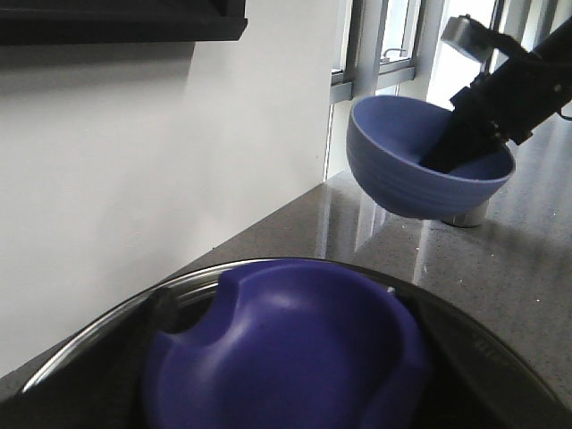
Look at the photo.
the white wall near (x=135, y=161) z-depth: 47.8 centimeters
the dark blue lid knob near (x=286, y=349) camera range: 9.5 centimeters
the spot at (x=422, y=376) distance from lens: 9.1 centimeters
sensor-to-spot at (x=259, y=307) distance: 10.1 centimeters
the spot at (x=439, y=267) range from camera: 64.4 centimeters
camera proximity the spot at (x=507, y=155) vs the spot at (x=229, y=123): the spot at (x=507, y=155)
